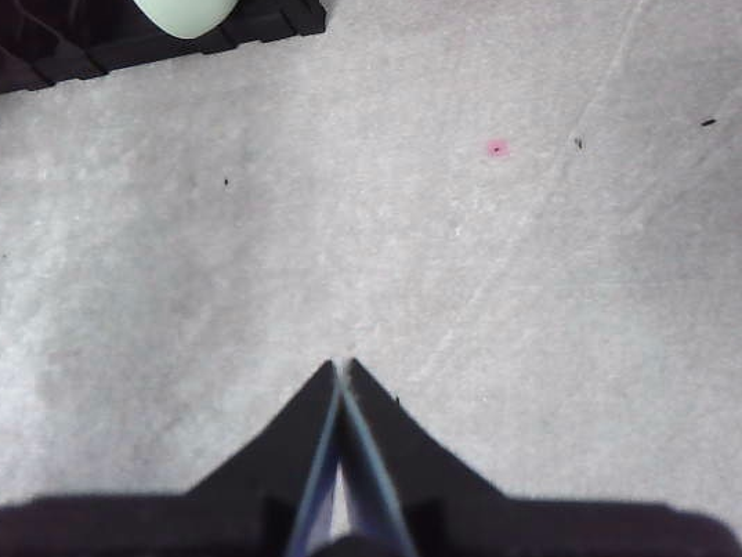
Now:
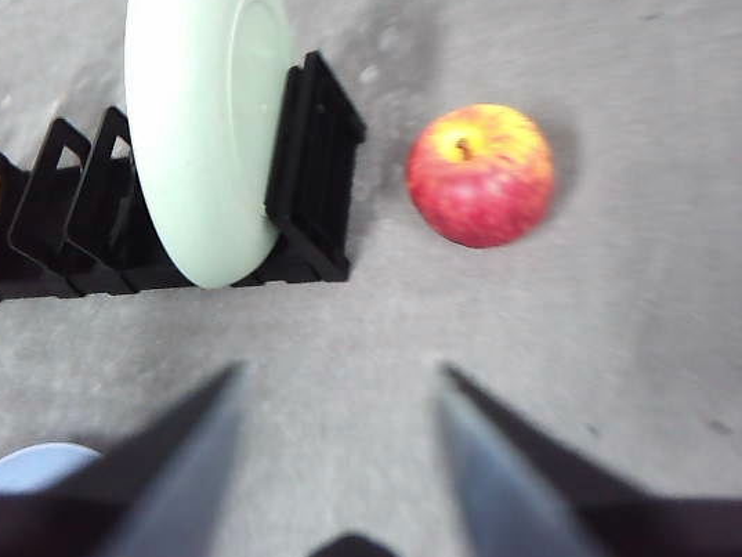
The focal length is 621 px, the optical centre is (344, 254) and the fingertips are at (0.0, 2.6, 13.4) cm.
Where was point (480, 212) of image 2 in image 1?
out of view
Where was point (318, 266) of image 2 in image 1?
[292, 14]
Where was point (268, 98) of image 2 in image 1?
out of view
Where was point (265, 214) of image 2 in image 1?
out of view
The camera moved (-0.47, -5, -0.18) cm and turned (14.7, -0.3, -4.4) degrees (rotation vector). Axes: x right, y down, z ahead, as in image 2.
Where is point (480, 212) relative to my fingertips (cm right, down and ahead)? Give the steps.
Same point in image 1: out of view, so can't triangulate
Depth ≈ 30.8 cm
Right of the camera = (x - centre x) · depth / focal length = (480 - 344) · 30.8 / 621 = 6.7 cm
Down from the camera = (y - centre y) · depth / focal length = (212 - 254) · 30.8 / 621 = -2.1 cm
Offset = (right, down, depth) - fingertips = (6.7, -2.1, 30.8) - (0.0, 2.6, 13.4) = (6.7, -4.7, 17.4) cm
Between the fingers? no
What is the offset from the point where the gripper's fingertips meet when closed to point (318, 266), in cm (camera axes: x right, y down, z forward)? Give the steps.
Same point in image 1: (292, 14)
Lens distortion: small
With the camera's turn undone = (292, 14) rotated by (-14.7, 0.3, 4.4) degrees = (310, 181)
Disparity in y = 181 - 266 = -85 px
Pixels from centre = 181 - 254 = -73 px
Depth = (focal length · move down - pixels from centre · move ahead) / disparity = (621 · (-5) - (-73) · (-0.18)) / (-85) = (-3105 - 13.14) / (-85) = -3118.14 / (-85) = 36.7 cm
Right of the camera = (x - centre x) · depth / focal length = (318 - 344) · 36.7 / 621 = -1.5 cm
Down from the camera = (y - centre y) · depth / focal length = (266 - 254) · 36.7 / 621 = 0.7 cm
Offset = (right, down, depth) - fingertips = (-1.5, 0.7, 36.7) - (0.0, 2.6, 13.4) = (-1.5, -1.9, 23.3) cm
Between the fingers? no
